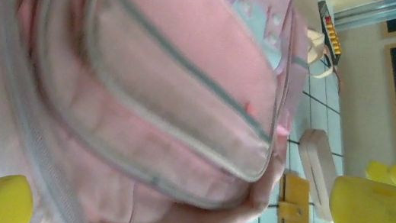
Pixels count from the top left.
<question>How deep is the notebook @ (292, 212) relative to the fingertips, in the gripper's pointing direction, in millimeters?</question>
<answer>For the fingertips to be even with the notebook @ (292, 212), the arm must advance 241 mm.</answer>
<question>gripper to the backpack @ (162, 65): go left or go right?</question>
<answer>To grasp the backpack @ (162, 65), the jaws have to slide left.</answer>
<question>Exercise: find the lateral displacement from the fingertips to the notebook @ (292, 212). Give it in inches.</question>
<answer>The left-right offset of the notebook @ (292, 212) with respect to the end effector is 6.7 in to the right.</answer>
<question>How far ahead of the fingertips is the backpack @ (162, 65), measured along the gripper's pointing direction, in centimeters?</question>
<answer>Along where the gripper points, the separation between its tips and the backpack @ (162, 65) is 12.4 cm.</answer>
